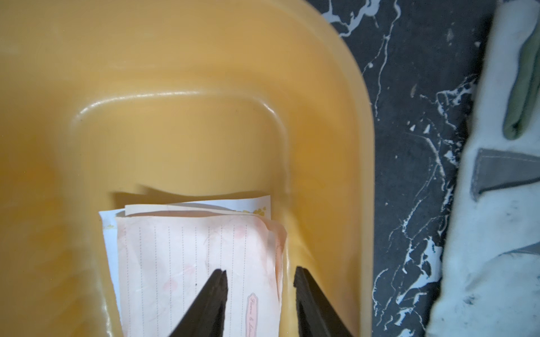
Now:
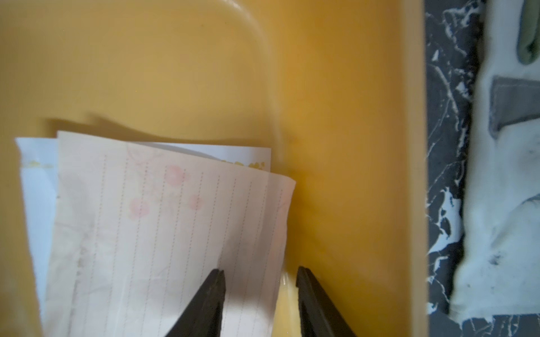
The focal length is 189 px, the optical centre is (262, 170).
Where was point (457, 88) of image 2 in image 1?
[445, 155]
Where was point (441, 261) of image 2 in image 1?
[420, 296]
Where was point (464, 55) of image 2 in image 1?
[454, 128]
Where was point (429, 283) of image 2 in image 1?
[408, 312]
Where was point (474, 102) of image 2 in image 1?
[459, 168]
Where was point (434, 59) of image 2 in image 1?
[425, 132]
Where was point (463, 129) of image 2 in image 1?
[449, 189]
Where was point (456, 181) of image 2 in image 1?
[439, 232]
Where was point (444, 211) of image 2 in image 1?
[426, 256]
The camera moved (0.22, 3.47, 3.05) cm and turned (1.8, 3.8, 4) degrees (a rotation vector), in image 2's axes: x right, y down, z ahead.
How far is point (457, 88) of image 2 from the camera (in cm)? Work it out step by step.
In image 1: (445, 155)
Lens distortion: small
Without the rotation = (445, 155) rotated by (-1.8, -3.8, -4) degrees = (421, 150)
Shift in y = 150 - 88 = 62 px
Pixels from centre = 150 - 170 = -20 px
Depth = (focal length × move down - pixels from centre × move ahead) / shift = (189 × 3.47 - (-20) × 3.05) / 62 = (655.83 - (-61)) / 62 = 716.83 / 62 = 11.6 cm
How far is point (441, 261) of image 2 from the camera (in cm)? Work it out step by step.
In image 1: (420, 296)
Lens distortion: small, but non-square pixels can throw off triangulation
Depth ≈ 13.5 cm
